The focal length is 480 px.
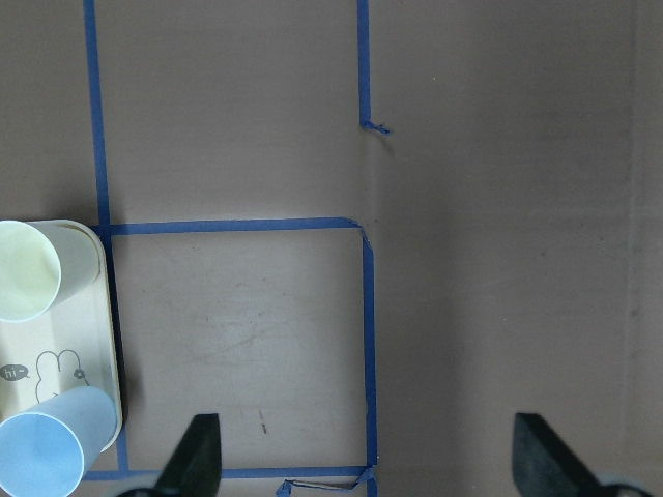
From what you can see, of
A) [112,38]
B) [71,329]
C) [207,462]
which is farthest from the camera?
[71,329]

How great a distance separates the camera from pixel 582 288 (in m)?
0.443

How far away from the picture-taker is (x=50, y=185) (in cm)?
43.8

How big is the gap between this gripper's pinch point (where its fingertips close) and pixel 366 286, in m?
0.285

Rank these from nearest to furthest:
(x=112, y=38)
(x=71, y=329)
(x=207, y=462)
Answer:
(x=207, y=462)
(x=112, y=38)
(x=71, y=329)

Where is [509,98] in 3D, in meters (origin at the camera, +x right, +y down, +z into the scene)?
(0.155, -0.135, 0.426)

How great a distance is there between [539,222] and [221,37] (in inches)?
12.93

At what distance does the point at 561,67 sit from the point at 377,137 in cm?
17.3

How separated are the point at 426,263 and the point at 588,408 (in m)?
0.209

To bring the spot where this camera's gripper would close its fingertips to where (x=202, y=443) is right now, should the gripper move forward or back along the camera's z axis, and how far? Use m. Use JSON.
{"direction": "back", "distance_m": 0.035}

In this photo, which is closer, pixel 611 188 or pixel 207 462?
pixel 207 462

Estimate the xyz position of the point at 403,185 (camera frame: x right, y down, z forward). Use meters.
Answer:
(0.063, -0.059, 0.434)

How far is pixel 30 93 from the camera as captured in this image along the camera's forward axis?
429 millimetres

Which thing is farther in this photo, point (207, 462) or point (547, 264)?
point (547, 264)

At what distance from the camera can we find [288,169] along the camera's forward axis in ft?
1.423

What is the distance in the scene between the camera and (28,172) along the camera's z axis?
0.437m

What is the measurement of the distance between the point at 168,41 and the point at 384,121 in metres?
0.204

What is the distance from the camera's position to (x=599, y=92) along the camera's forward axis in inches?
16.73

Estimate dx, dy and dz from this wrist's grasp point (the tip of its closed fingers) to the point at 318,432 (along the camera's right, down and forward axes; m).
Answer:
(-0.027, 0.116, 0.298)

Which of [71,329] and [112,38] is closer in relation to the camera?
[112,38]

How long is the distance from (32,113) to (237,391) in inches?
12.40

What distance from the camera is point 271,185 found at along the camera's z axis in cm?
43.5

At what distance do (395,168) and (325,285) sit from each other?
4.88 inches

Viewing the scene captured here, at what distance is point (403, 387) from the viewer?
1.487 ft

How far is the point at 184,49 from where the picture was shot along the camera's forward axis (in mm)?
424

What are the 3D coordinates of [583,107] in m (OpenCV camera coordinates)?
(0.222, -0.128, 0.426)

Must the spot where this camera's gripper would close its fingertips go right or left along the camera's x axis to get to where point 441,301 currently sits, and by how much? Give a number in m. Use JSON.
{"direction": "right", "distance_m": 0.087}
